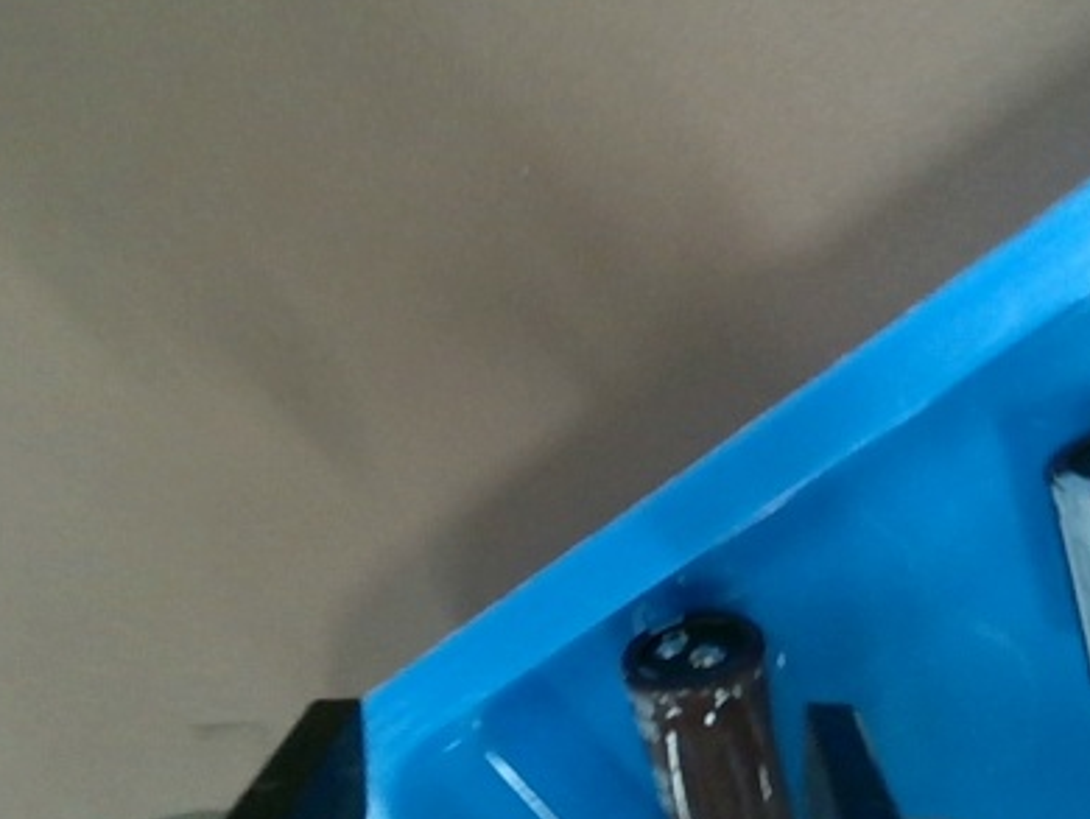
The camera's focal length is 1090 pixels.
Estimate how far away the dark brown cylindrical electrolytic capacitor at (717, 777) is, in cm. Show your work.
Physical size ~ 2.5 cm
Opposite edges: (657, 788), (781, 767)
Size in the image = sqrt((781 - 657)**2 + (788 - 767)**2) = 126 px
Depth = focal length * physical size / size in the image = 1090 * 2.5 / 126 = 21.6 cm
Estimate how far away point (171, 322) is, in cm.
23.3
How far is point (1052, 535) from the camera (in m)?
0.21
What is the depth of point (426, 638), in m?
0.25
